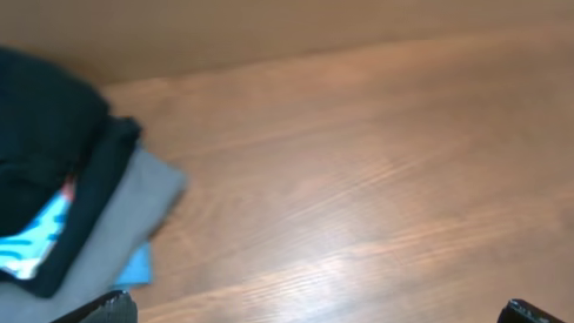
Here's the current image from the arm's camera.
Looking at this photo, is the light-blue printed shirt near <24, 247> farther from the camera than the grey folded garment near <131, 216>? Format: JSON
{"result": false}
